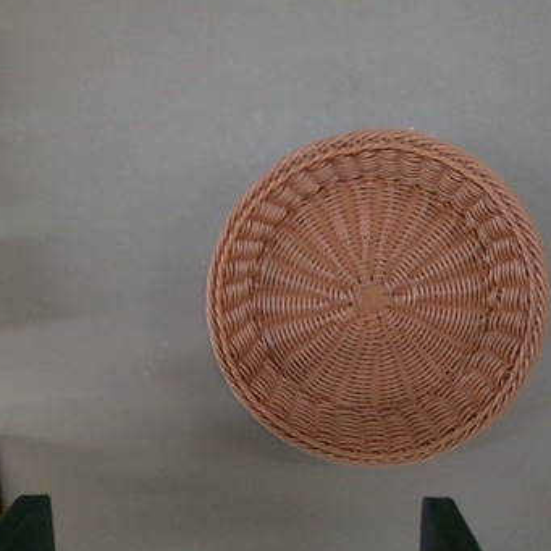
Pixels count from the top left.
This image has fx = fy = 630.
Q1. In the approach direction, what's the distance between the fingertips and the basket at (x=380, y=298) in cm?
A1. 42.5

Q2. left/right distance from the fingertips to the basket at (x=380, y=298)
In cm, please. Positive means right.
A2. +10.0

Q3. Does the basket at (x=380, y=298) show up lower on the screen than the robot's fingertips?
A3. no

